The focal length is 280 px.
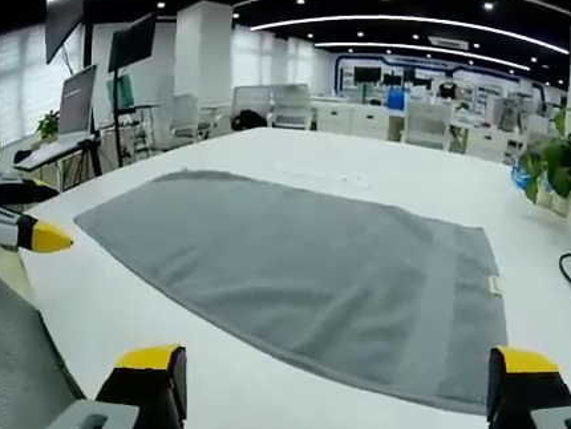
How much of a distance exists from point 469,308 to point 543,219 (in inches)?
16.34

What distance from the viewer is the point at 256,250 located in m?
0.367

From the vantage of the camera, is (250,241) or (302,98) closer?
(250,241)

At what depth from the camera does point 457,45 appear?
4.582m

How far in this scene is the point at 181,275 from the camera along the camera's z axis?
32.2 centimetres

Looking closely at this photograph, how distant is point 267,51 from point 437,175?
21.413 feet

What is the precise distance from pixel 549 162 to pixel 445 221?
0.907ft

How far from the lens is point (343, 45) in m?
5.734

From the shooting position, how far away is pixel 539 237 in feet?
1.177

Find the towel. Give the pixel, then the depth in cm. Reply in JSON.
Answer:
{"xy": [302, 268], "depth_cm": 32.8}

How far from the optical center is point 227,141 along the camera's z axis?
3.579 ft

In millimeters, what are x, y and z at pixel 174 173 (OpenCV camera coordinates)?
(-298, -110, 705)

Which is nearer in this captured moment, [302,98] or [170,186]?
[170,186]

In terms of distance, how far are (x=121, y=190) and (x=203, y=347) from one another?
55.1cm

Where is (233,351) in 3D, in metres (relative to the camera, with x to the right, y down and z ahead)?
(-0.049, 0.118, 0.223)

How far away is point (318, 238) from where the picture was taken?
1.274ft

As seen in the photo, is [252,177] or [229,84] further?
[229,84]

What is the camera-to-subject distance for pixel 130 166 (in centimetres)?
82.6
